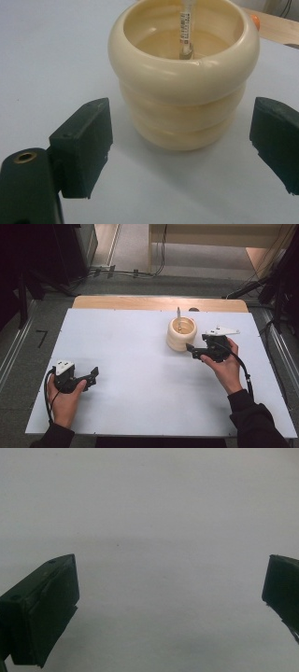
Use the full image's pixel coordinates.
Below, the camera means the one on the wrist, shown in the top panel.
the stick at pixel (185, 28) depth (from camera) ... 0.153 m
distance camera to the cup at pixel (184, 88) ... 0.111 m
the spot at pixel (190, 214) camera distance ... 0.157 m
the spot at pixel (64, 89) or the spot at pixel (168, 173) nearer camera ... the spot at pixel (168, 173)
